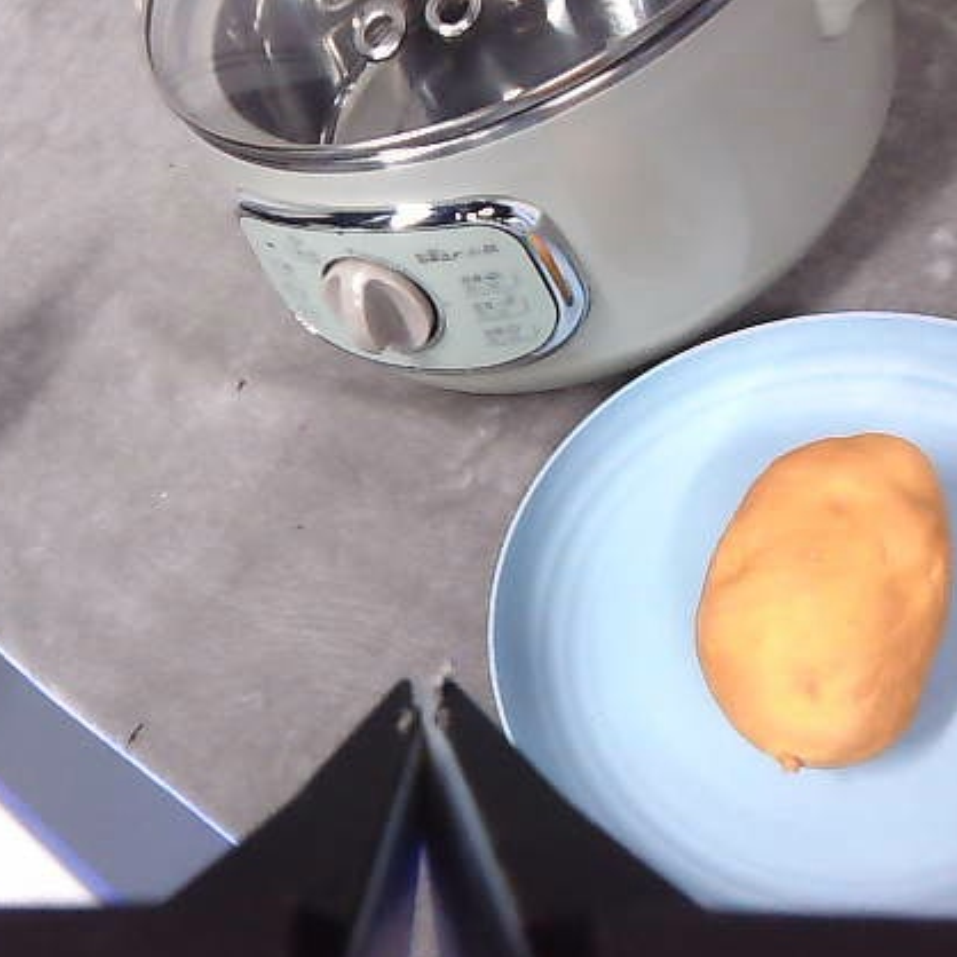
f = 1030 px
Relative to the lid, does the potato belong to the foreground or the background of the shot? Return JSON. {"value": "the foreground"}
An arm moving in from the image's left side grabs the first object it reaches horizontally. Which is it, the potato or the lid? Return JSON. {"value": "the lid"}
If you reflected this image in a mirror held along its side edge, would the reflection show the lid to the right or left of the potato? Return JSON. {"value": "right"}
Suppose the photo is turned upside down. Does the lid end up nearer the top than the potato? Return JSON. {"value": "no"}
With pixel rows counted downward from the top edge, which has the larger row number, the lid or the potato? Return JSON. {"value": "the potato"}
